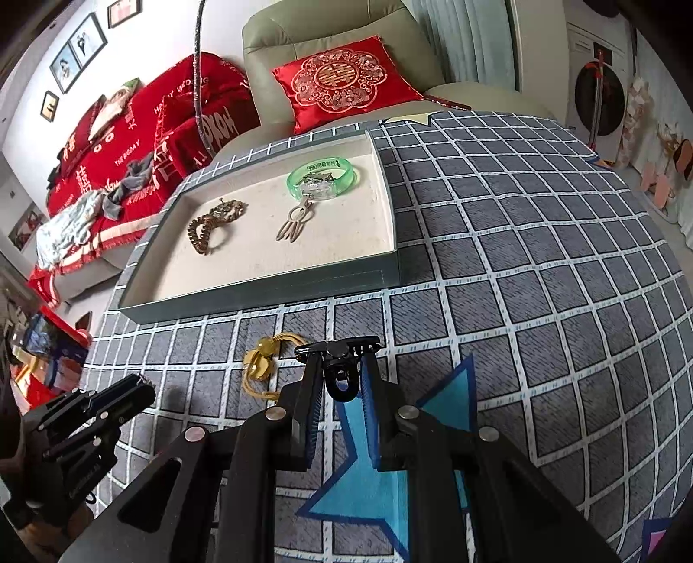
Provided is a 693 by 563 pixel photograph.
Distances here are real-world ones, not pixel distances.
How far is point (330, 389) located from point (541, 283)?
0.161 meters

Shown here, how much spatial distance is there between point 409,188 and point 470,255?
10.0cm

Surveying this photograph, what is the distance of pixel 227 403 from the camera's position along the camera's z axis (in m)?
0.166

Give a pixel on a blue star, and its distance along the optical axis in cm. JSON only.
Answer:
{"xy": [368, 490], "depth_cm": 11.6}

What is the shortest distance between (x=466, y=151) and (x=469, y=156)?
1.3 cm

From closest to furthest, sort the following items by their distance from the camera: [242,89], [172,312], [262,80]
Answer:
[172,312] < [262,80] < [242,89]

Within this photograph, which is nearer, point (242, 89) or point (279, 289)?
point (279, 289)

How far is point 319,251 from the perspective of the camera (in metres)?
0.219

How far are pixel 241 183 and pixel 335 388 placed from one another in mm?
319

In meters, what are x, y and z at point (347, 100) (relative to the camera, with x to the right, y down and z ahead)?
(0.023, -0.582, 0.641)

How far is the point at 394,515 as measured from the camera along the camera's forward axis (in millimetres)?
104

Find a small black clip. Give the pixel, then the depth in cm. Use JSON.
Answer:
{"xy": [339, 349], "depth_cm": 12.2}

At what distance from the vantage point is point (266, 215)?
10.63 inches

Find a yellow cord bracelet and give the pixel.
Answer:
(260,366)

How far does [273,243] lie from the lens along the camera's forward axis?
0.240 metres

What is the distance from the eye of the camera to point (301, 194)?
0.261 m

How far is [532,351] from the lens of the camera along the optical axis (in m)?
0.130

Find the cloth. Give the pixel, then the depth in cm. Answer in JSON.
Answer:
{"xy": [542, 260], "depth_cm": 16.0}

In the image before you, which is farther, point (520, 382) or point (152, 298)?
point (152, 298)

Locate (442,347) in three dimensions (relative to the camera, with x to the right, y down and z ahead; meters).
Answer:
(0.063, 0.031, 0.151)

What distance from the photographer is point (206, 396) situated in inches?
6.82
